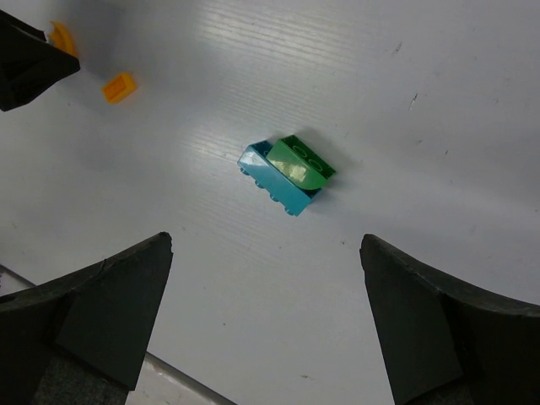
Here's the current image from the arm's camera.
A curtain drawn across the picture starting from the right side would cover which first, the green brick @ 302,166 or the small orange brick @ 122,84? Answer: the green brick
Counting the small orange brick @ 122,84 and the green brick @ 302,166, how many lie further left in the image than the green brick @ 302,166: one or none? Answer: one
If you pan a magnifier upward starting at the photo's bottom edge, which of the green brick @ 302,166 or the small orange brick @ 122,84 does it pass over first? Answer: the green brick
